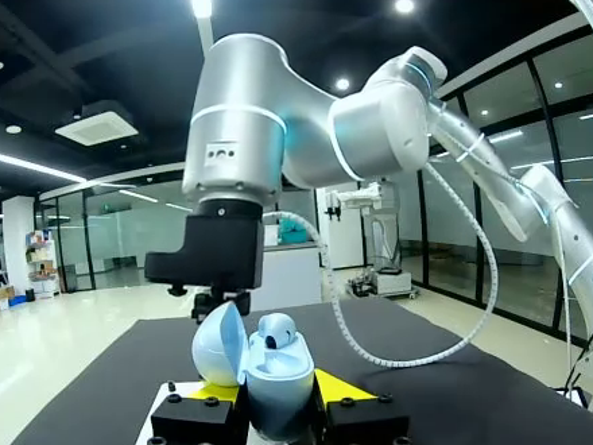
Query: Is the gap between the camera and the earbud case at pixel (281, 384) smaller than 0.1 feet? Return a boolean.
Result: False
Query: If I'm looking through this camera, how far away is the spot at (126, 155)? No need to be exact. Spell it out.
Result: Fourteen feet
Query: I'm trying to tell which is farther from the camera, the spot at (105, 157) or the spot at (192, 194).
Result: The spot at (105, 157)
Query: What depth does the camera see the spot at (396, 252) at? No need to be exact. Spell it out.
Result: Eleven feet
Query: distance from camera to the spot at (173, 178)? No need to be exact. Spell it out.
Result: Sixteen feet
Query: Find the real distance, not the image one, between the spot at (192, 194) and the spot at (173, 178). No need to be exact. Spell it out.
Result: Seventeen feet
